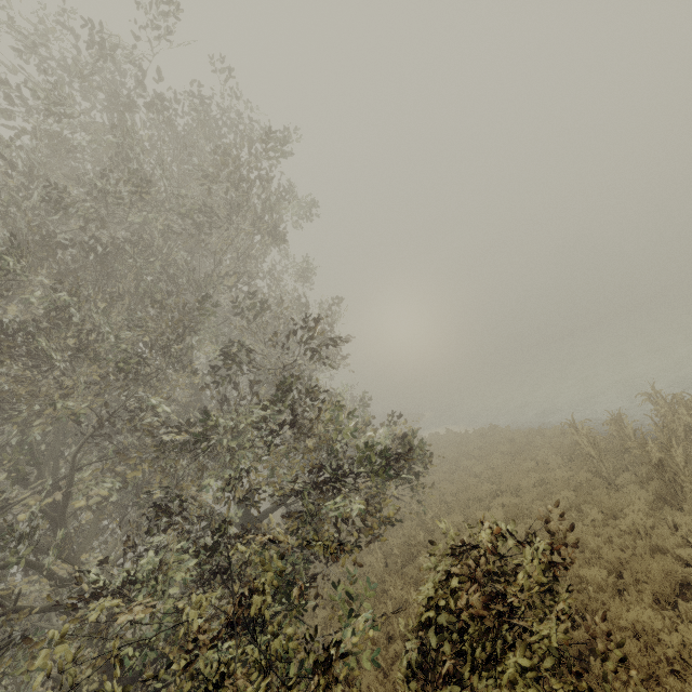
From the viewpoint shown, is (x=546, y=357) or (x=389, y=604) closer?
(x=389, y=604)

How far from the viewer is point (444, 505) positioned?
14.3 m

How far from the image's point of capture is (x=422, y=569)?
5379 millimetres

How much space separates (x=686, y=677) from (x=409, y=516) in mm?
10504

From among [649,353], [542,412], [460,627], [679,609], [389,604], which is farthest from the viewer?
[649,353]

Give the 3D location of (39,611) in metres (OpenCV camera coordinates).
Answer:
(-4.95, 4.29, 5.59)

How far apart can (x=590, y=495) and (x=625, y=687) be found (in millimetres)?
6149

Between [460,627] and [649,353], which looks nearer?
[460,627]

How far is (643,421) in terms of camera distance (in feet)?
48.1

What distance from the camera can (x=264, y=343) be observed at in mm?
8352

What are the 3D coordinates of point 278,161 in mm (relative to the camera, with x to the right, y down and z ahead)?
(-1582, -4317, 8102)

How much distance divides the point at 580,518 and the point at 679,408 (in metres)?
4.44

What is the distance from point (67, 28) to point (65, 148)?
112 inches

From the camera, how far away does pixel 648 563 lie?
6.55 meters

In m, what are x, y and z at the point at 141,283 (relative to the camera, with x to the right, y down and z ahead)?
(-4.77, -1.45, 8.05)

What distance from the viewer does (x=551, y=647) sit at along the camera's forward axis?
4.39 metres

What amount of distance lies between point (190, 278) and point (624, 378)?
1043 inches

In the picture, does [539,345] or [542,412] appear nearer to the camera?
[542,412]

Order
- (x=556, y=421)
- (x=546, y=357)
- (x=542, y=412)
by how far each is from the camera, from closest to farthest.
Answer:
(x=556, y=421)
(x=542, y=412)
(x=546, y=357)
